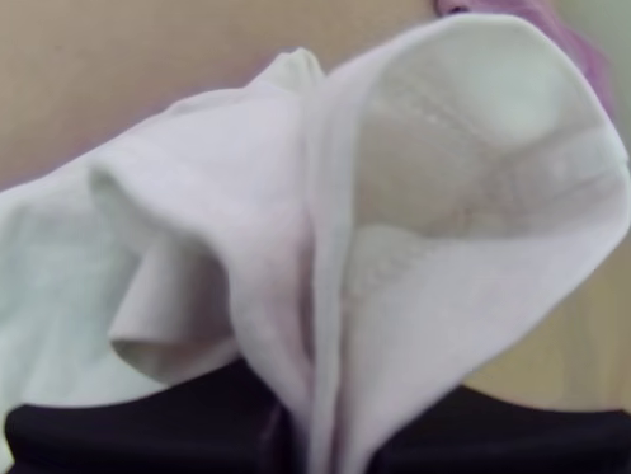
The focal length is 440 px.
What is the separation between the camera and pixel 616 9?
1.01m

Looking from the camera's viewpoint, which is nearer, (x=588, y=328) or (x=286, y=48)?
(x=286, y=48)

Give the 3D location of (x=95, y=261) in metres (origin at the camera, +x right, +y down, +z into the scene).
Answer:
(-0.104, 0.012, 0.189)

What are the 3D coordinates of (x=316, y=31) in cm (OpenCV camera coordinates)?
(0.1, -14.1, 27.7)

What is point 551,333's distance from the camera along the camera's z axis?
0.39 m

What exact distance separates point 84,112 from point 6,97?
4.5 centimetres

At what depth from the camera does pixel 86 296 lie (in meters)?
0.19

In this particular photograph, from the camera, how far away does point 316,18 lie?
0.28 m

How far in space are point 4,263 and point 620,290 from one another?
667 mm

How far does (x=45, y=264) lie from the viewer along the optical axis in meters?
0.18

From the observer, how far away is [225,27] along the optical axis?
24.3cm

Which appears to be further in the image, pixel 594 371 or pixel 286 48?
pixel 594 371

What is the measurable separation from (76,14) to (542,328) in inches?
17.87

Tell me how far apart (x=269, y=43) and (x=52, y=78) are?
13.4cm

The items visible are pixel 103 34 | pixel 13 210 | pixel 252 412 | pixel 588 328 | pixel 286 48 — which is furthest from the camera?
pixel 588 328

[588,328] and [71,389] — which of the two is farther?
[588,328]

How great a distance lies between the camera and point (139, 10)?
0.704 ft

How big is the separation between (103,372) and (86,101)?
0.450 feet

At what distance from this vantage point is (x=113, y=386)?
0.608 ft

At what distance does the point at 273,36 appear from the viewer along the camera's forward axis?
25.9 cm

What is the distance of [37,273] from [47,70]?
0.10 meters

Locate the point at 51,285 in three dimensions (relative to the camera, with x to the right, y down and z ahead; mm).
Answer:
(-125, 23, 180)

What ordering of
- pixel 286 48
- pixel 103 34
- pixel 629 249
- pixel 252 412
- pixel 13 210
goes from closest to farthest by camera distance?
pixel 252 412, pixel 13 210, pixel 103 34, pixel 286 48, pixel 629 249
